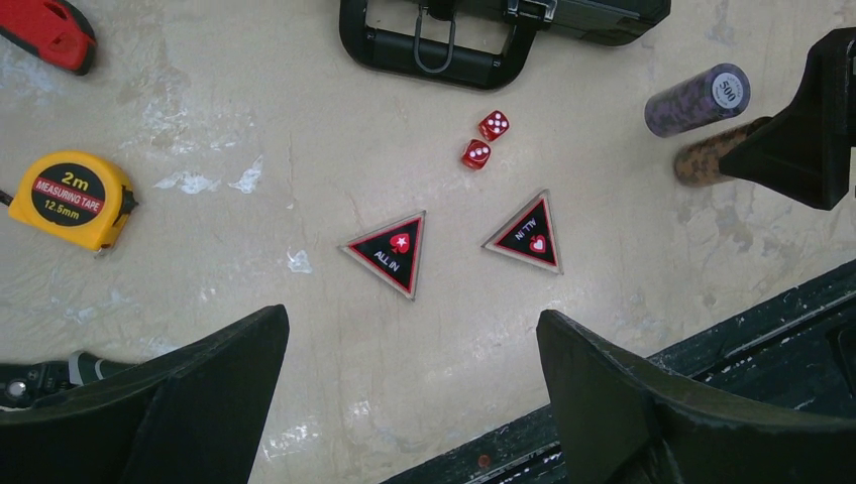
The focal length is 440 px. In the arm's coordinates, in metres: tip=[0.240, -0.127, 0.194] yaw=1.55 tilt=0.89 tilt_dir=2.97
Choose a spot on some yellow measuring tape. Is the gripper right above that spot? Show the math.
Yellow measuring tape: at (76, 197)
Going straight down, the gripper lands at: (377, 284)
Error right in the image ~ -0.192 m
Error up in the image ~ 0.056 m
Image right, in the arm's axes = (cos(yaw), sin(yaw)) = (cos(1.55), sin(1.55)) = (0.021, 1.000)
Image up, in the arm's axes = (-sin(yaw), cos(yaw)) = (-1.000, 0.021)
Move = error right * image right + error up * image up = -0.192 * (0.021, 1.000) + 0.056 * (-1.000, 0.021) = (-0.060, -0.191) m
Goal = tip + move = (0.240, -0.127) + (-0.060, -0.191) = (0.180, -0.318) m
Distance to move = sqrt((-0.060)**2 + (-0.191)**2) = 0.200 m
Lined up (within 0.02 m)? 0.200 >= 0.02, so no
